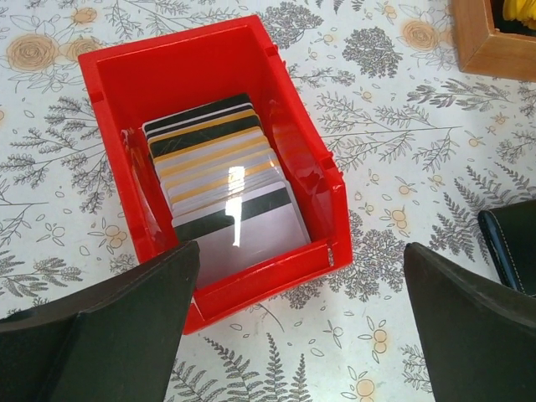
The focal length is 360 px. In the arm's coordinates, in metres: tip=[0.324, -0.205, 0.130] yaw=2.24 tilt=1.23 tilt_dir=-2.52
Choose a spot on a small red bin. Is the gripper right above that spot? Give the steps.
Small red bin: pixel (153, 77)
Going straight down, the gripper lands at: (284, 281)
Offset right in the image ≈ -0.095 m
Offset up in the image ≈ 0.133 m
Image right, in the arm's axes = (cos(yaw), sin(yaw)) = (cos(2.24), sin(2.24)) = (-0.620, 0.784)
Image up, in the arm's axes = (-sin(yaw), cos(yaw)) = (-0.784, -0.620)
Move = offset right × image right + offset up × image up = -0.095 × (-0.620, 0.784) + 0.133 × (-0.784, -0.620) = (-0.045, -0.157) m
New position = tip + move = (0.324, -0.205) + (-0.045, -0.157) = (0.279, -0.362) m
Distance to move = √((-0.045)² + (-0.157)²) = 0.163 m
Lined up (within 0.02 m)? 0.163 ≥ 0.02, so no
